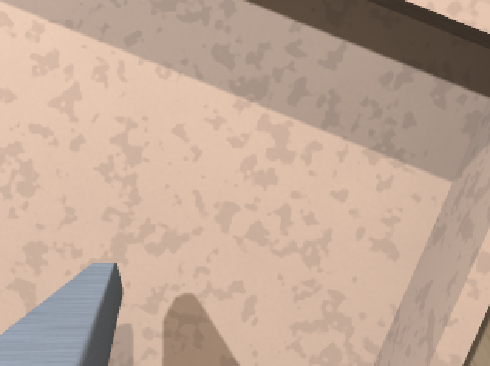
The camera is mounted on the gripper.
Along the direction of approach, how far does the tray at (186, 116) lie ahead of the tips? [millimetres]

24 mm

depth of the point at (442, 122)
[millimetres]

124 mm

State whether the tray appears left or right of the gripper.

left

